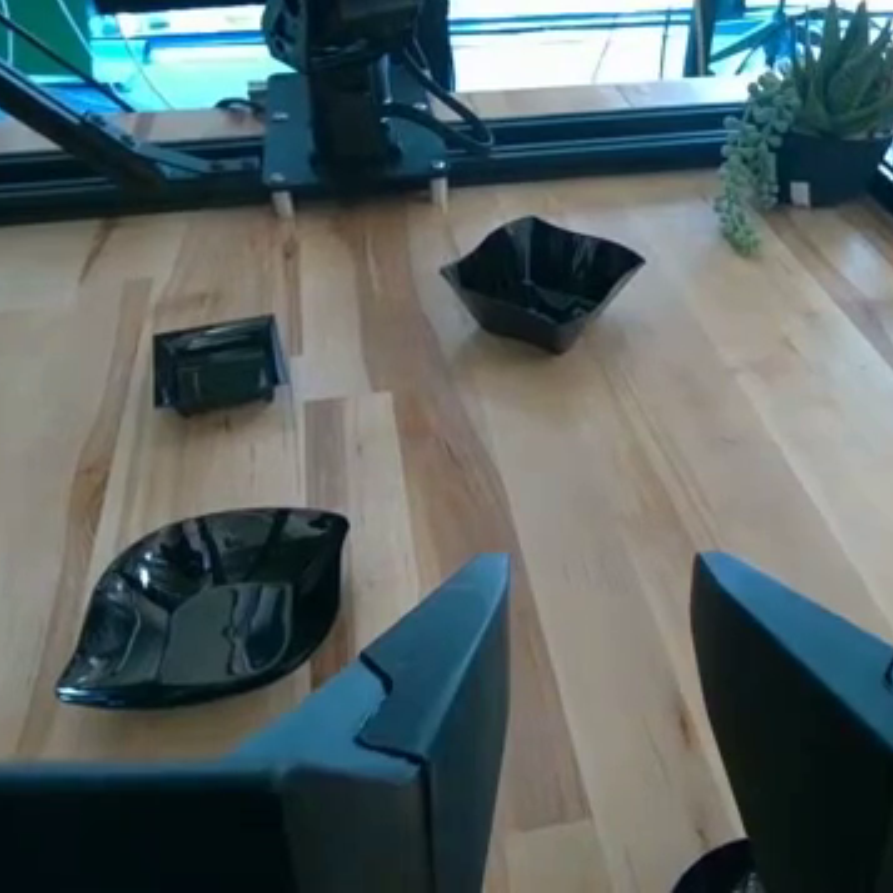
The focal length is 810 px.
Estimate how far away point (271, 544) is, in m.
0.322
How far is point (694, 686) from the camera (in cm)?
30.3
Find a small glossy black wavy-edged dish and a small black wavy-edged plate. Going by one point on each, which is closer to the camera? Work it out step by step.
Small glossy black wavy-edged dish: at (211, 614), depth ≈ 31.0 cm
Small black wavy-edged plate: at (539, 278), depth ≈ 47.9 cm
Depths: 31.0 < 47.9
Closer to the camera: small glossy black wavy-edged dish
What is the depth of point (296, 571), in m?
0.316
